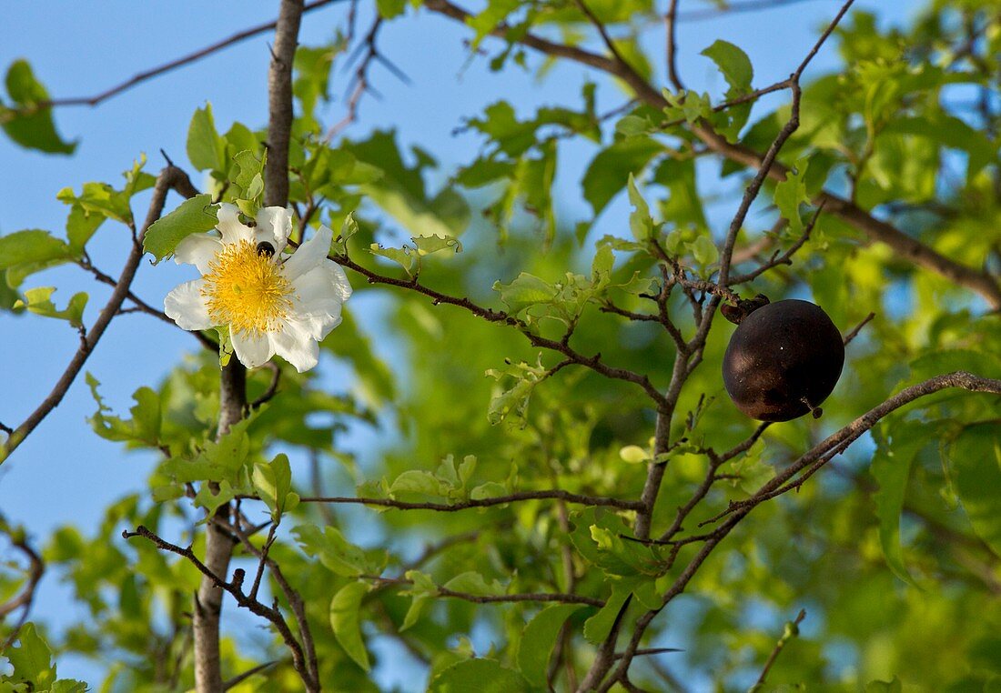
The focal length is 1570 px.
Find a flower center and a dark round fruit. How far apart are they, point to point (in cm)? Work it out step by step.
Flower center: pixel (247, 290), depth ≈ 62.1 cm
Dark round fruit: pixel (783, 361), depth ≈ 57.9 cm
Difference in the image plane ≈ 20.7 cm
Depth difference = 62.1 - 57.9 = 4.2 cm
Distance = sqrt(difference in the image plane^2 + depth difference^2) = sqrt(20.7^2 + 4.2^2) = 21.1 cm
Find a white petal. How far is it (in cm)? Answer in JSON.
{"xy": [320, 298], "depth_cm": 61.5}
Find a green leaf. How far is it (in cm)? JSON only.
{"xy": [894, 485], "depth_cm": 71.2}
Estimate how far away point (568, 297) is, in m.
0.619
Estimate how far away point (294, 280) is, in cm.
61.8
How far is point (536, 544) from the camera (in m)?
0.915
